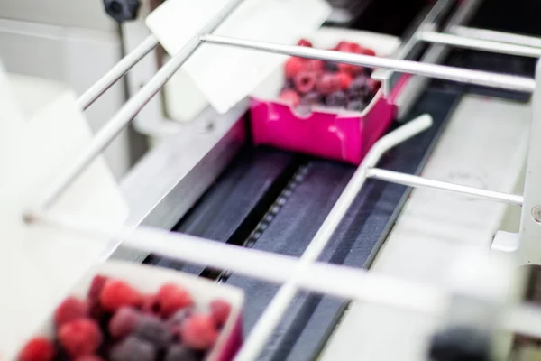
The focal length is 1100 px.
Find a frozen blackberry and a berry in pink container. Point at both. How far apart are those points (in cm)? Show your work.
Frozen blackberry: pixel (154, 332), depth ≈ 60.2 cm
Berry in pink container: pixel (320, 118), depth ≈ 88.8 cm
Difference across the image ≈ 16.9 cm
Depth difference = 88.8 - 60.2 = 28.6 cm
Total distance = sqrt(difference across the image^2 + depth difference^2) = sqrt(16.9^2 + 28.6^2) = 33.2 cm
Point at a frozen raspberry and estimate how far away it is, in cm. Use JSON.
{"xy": [80, 337], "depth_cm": 60.3}
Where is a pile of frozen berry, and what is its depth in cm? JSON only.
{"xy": [328, 81], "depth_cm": 88.8}
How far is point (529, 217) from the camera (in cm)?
72.9
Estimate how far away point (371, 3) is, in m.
1.148
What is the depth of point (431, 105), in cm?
98.6
